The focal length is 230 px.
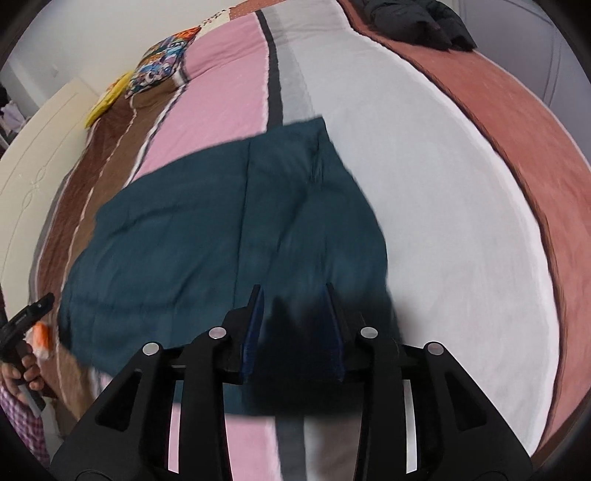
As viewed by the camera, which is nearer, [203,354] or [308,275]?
[203,354]

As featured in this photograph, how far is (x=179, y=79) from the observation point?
2.225 ft

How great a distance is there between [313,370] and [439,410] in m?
0.12

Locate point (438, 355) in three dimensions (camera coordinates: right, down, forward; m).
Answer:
(0.051, 0.039, 0.062)

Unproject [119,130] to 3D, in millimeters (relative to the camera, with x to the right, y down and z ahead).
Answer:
(-825, -529, 740)

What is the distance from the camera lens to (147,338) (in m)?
0.16

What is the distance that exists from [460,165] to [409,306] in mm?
176

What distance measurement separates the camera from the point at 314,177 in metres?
0.22

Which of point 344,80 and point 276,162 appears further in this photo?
point 344,80

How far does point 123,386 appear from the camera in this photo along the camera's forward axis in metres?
0.05

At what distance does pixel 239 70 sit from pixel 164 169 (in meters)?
0.51

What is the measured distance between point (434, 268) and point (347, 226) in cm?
9.1

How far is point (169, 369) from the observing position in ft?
0.21

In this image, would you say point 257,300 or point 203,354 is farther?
point 257,300

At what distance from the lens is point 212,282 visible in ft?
0.56

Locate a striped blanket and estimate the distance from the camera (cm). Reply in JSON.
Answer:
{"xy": [229, 88], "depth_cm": 46.5}

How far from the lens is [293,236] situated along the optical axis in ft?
0.60

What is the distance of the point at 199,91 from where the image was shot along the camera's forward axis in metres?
0.54
